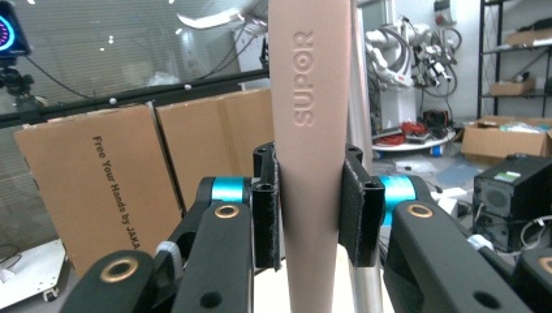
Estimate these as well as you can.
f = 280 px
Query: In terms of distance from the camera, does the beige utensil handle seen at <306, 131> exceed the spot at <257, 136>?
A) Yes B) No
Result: B)
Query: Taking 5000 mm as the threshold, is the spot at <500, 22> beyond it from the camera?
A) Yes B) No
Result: B)
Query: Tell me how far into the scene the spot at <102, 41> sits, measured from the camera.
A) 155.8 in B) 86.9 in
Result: B)
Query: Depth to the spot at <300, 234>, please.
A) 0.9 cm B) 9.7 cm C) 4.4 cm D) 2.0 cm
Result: B)
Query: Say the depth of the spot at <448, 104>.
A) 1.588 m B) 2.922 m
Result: B)
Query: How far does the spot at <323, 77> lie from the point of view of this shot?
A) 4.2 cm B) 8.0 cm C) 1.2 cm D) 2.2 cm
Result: B)
